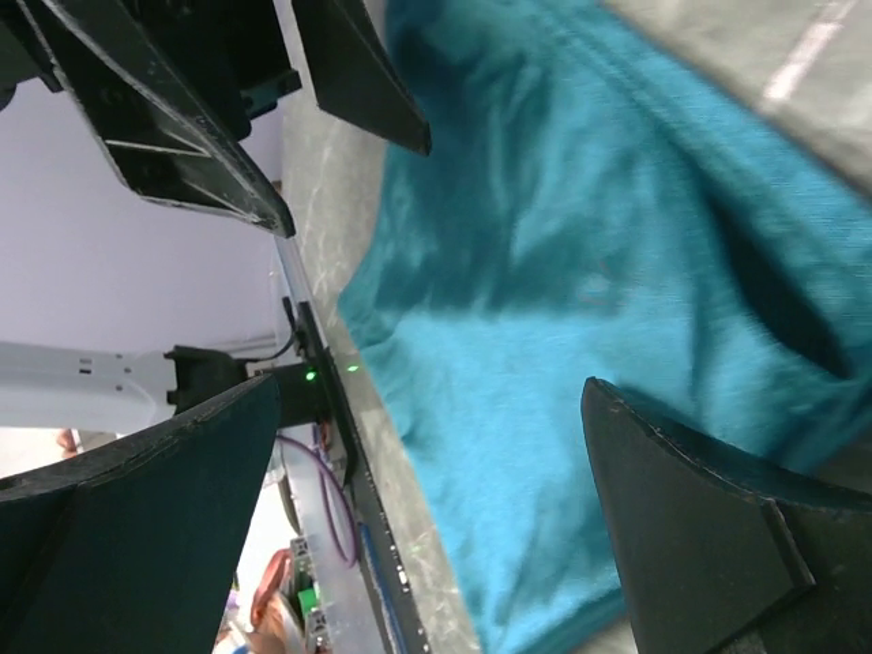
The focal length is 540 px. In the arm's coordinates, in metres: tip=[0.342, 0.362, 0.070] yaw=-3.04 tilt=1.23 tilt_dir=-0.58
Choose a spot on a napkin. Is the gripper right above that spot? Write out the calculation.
Napkin: pixel (572, 273)
Going straight down, the gripper lands at: (575, 366)
Offset right in the picture ≈ -0.003 m
Offset up in the picture ≈ 0.028 m
Picture right, in the arm's axes = (cos(yaw), sin(yaw)) = (cos(-3.04), sin(-3.04)) = (-0.995, -0.101)
Picture up, in the arm's axes = (-sin(yaw), cos(yaw)) = (0.101, -0.995)
Move = offset right × picture right + offset up × picture up = -0.003 × (-0.995, -0.101) + 0.028 × (0.101, -0.995) = (0.006, -0.028) m
New position = tip + move = (0.342, 0.362) + (0.006, -0.028) = (0.348, 0.334) m
Length of the move = √(0.006² + (-0.028)²) = 0.029 m
Lined up (within 0.02 m)? 0.029 ≥ 0.02, so no
